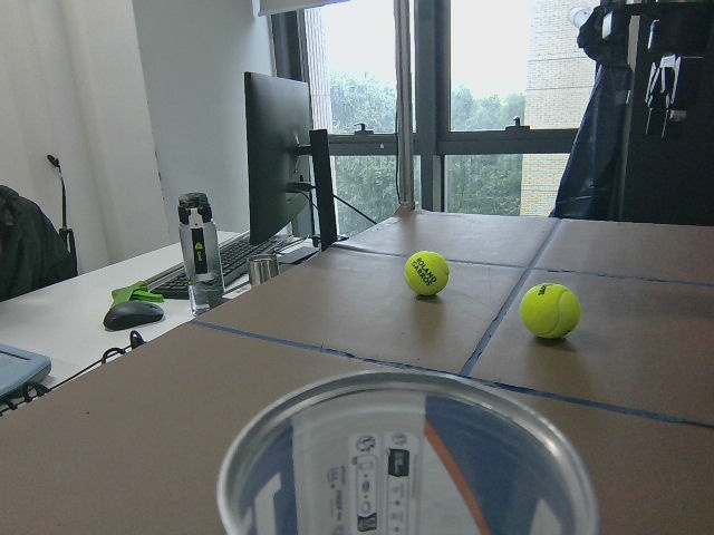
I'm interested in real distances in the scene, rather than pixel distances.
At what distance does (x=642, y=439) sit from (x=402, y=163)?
3.236ft

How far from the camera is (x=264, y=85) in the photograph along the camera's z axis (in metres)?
0.978

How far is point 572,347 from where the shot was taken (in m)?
0.610

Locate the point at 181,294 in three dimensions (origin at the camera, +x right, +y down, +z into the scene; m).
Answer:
(-0.379, 0.052, 1.116)

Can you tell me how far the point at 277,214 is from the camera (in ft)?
3.587

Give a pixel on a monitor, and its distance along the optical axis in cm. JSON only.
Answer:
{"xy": [276, 156], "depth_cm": 106.5}

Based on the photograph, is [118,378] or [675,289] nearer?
[118,378]

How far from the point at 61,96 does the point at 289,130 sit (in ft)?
5.357

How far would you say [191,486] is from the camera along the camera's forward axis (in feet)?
1.355

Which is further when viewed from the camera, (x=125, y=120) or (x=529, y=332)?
(x=125, y=120)

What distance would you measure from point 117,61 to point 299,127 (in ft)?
4.410

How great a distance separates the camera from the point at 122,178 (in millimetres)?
2296

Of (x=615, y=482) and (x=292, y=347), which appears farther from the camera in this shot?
(x=292, y=347)

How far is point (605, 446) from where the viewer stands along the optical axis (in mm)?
434

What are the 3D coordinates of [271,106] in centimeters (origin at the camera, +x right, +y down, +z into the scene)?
(-16.8, -32.2, 101.8)

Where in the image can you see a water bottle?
(201, 251)

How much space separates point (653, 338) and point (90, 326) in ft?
3.087

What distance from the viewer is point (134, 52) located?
2074 mm

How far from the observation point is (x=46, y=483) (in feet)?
1.394
